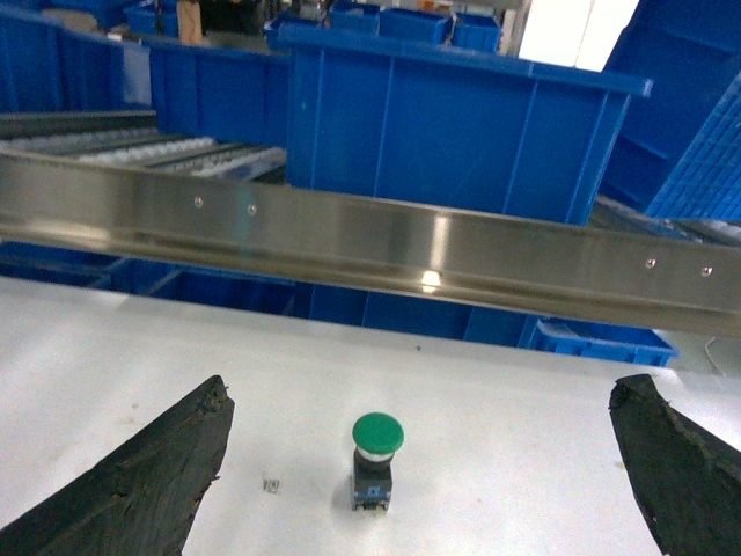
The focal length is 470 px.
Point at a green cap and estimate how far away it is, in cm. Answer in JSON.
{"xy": [376, 431], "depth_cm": 34.3}
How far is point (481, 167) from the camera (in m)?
0.469
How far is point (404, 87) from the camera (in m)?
0.438
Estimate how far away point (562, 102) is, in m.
0.428
